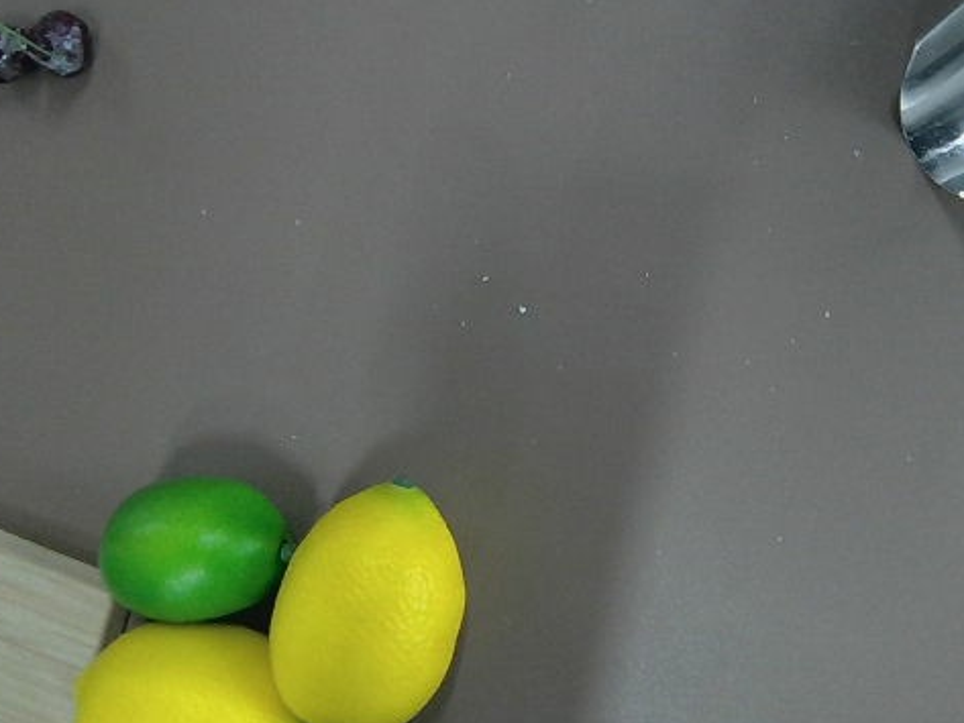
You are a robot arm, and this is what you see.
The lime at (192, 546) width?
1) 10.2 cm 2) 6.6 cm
2) 6.6 cm
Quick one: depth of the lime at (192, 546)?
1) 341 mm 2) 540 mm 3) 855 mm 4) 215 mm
1) 341 mm
